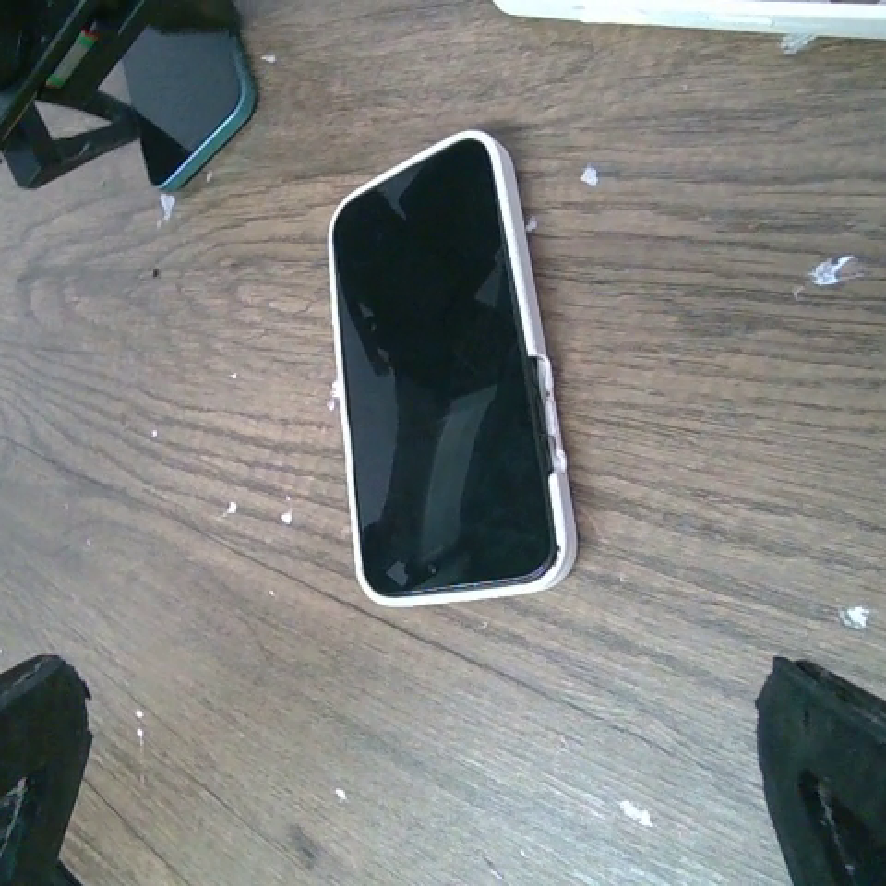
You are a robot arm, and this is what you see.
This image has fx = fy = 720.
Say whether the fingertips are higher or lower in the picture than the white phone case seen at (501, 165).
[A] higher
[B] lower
[B] lower
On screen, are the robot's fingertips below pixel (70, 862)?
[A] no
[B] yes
[A] no
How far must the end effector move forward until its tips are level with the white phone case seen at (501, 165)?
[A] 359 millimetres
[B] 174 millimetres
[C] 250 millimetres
[B] 174 millimetres
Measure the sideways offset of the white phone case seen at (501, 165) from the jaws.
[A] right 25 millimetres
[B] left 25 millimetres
[A] right 25 millimetres
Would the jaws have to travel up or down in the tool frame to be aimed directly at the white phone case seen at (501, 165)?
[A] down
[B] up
[B] up
